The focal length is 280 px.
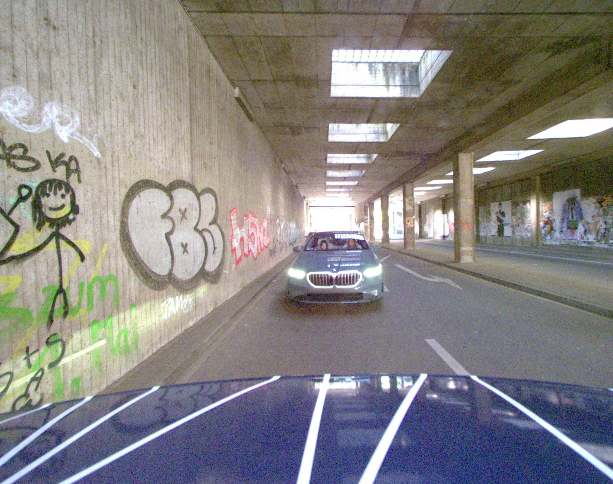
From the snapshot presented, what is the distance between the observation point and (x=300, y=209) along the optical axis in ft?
81.9

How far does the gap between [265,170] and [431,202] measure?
96.9ft

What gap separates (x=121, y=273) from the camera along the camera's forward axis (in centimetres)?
313

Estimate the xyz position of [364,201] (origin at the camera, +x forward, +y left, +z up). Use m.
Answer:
(34.60, -7.32, 4.95)

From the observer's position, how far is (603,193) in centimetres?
1246

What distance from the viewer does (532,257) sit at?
524 inches

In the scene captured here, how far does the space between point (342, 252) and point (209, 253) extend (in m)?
4.30

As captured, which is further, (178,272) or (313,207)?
(313,207)

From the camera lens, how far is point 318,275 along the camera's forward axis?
521cm

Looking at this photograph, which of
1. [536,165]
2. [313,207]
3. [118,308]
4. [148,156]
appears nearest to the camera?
[118,308]

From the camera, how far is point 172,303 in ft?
13.4

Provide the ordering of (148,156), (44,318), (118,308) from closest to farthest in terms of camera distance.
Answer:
(44,318), (118,308), (148,156)

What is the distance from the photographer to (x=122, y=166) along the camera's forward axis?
317 cm

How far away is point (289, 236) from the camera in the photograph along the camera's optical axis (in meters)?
16.9

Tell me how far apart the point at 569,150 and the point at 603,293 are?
32.1ft

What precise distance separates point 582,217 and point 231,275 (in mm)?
17603

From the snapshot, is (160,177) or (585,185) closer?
(160,177)

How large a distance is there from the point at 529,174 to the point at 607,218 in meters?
5.67

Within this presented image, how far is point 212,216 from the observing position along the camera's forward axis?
17.9 feet

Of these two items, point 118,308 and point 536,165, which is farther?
point 536,165

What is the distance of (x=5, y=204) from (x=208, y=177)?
3409 millimetres

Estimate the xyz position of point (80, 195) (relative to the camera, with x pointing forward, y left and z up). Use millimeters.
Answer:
(2658, 1973, 414)

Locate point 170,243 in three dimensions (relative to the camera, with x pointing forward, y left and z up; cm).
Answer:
(408, 186, -2)
